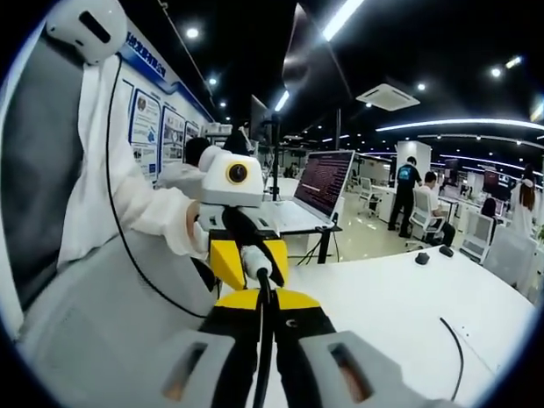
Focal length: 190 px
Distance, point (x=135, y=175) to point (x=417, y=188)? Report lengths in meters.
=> 3.1 m
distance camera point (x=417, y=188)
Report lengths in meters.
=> 2.2 m
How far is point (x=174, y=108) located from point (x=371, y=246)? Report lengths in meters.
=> 3.7 m
